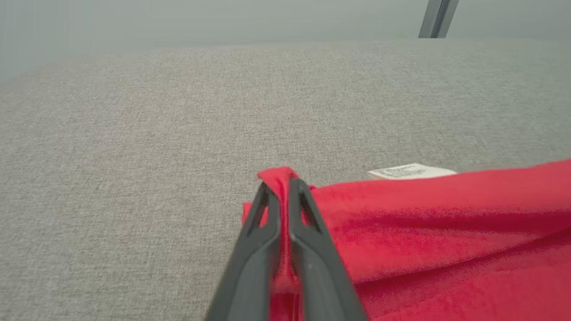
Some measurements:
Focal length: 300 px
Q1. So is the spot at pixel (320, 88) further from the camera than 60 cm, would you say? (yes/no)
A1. No

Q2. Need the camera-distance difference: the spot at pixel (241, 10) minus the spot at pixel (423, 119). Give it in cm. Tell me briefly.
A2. Approximately 36.8 cm.

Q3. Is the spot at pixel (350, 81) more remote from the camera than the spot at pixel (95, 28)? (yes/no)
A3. No

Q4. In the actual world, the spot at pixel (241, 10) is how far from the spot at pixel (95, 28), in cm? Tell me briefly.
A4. Best guess: 29.1 cm.

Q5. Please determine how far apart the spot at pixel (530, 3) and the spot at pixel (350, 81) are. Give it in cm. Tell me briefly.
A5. Just about 62.0 cm.

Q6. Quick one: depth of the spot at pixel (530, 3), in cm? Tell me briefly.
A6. Looks like 60.1 cm.

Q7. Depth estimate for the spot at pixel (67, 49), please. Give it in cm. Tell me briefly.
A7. The spot at pixel (67, 49) sits about 62.0 cm away.

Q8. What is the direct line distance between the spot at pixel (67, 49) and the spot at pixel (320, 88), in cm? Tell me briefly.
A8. Somewhere around 62.3 cm.

